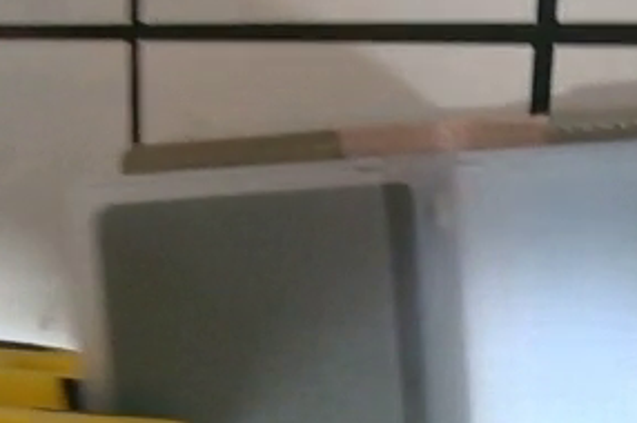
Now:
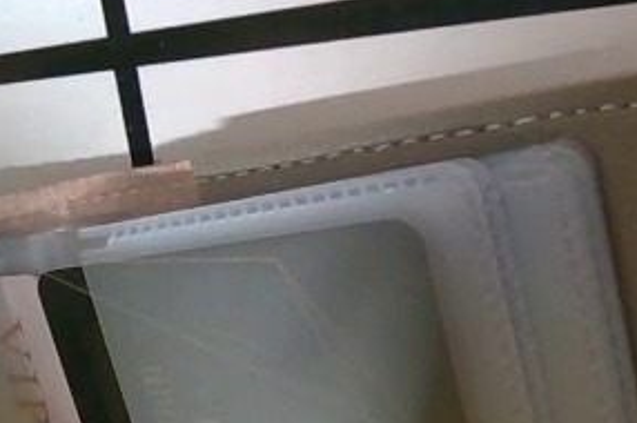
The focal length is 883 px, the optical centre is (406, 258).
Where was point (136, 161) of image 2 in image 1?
[534, 112]
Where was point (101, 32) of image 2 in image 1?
[530, 19]
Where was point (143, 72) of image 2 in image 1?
[558, 50]
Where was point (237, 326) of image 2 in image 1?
[629, 233]
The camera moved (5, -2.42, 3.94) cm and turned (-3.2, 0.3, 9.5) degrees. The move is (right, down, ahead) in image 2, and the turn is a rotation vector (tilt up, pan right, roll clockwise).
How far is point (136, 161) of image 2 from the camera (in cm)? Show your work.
Match in image 1: (534, 112)
Lens distortion: small
Corrected for the turn = (534, 112) rotated by (3.2, -0.3, -9.5) degrees = (501, 42)
Disparity in x = 501 − 136 = 365 px
Pixels from centre = 501 − 406 = 95 px
Depth = (focal length × move right − pixels from centre × move ahead) ÷ disparity = (883 × 5 − 95 × 3.94) ÷ 365 = (4415 − 374.3) ÷ 365 = 4040.7 ÷ 365 = 11.1 cm
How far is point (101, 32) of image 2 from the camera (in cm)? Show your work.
Match in image 1: (530, 19)
Lens distortion: small
Corrected for the turn = (530, 19) rotated by (3.2, -0.3, -9.5) degrees = (481, -52)
Disparity in x = 481 − 101 = 380 px
Pixels from centre = 481 − 406 = 75 px
Depth = (focal length × move right − pixels from centre × move ahead) ÷ disparity = (883 × 5 − 75 × 3.94) ÷ 380 = (4415 − 295.5) ÷ 380 = 4119.5 ÷ 380 = 10.8 cm
